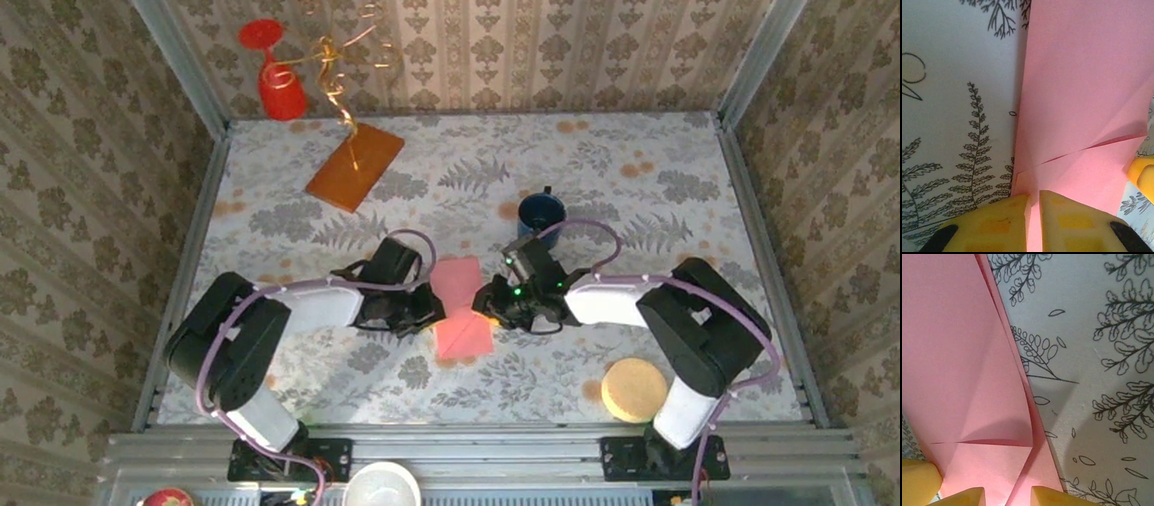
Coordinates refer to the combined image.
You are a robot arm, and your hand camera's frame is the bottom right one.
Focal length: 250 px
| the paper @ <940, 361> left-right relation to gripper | Left. |
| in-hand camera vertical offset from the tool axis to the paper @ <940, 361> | Up: 4.3 centimeters. |
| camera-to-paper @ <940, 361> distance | 10.9 centimeters. |
